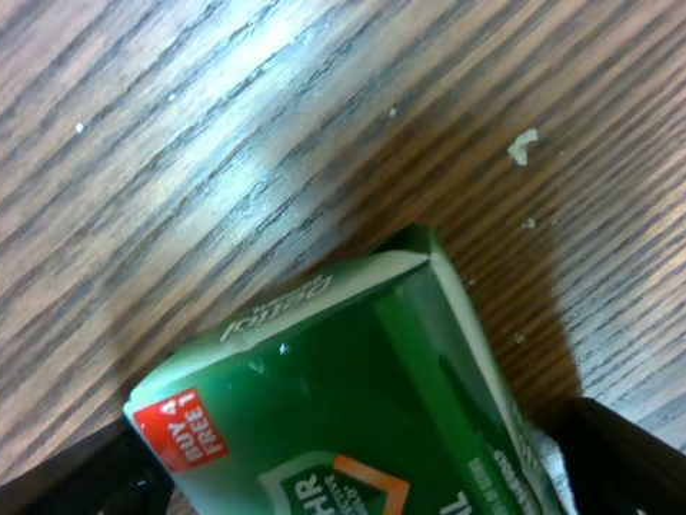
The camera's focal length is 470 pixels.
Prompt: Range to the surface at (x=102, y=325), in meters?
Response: 0.094 m

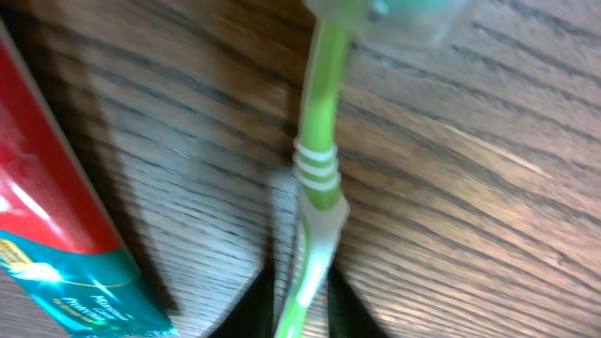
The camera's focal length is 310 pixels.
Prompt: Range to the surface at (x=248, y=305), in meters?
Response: 0.066 m

